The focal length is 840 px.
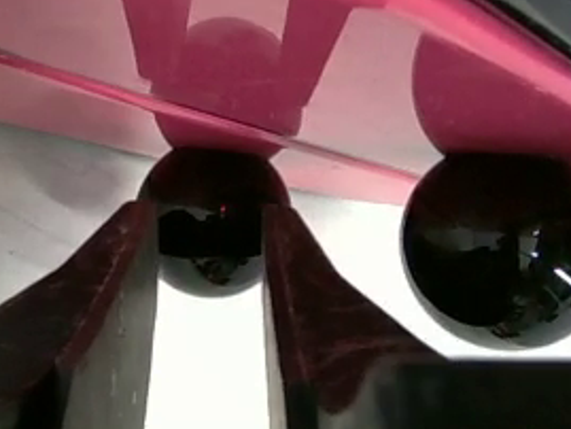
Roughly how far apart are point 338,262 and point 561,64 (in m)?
0.186

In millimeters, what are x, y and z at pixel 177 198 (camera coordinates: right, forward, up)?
(-19, 142, 3)

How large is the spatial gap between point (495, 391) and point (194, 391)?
7.30 inches

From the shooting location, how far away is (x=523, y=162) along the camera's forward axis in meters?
0.118

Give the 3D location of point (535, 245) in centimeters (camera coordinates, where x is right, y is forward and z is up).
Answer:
(3.3, 11.3, -0.4)

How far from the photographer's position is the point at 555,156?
0.391ft

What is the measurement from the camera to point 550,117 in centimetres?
9.7

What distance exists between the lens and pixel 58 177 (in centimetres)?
17.6

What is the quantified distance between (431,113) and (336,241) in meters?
0.158

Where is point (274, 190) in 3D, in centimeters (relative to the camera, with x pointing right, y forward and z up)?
(-0.2, 14.7, 0.5)

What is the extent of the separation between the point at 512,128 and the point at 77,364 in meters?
0.059

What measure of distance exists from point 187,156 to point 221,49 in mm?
67

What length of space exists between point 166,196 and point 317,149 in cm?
2.7

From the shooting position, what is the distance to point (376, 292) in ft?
0.907

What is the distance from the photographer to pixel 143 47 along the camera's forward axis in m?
0.084

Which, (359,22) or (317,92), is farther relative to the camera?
(317,92)

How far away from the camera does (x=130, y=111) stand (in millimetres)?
121

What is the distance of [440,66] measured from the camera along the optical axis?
0.262 ft

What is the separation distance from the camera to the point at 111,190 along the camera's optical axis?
187 millimetres
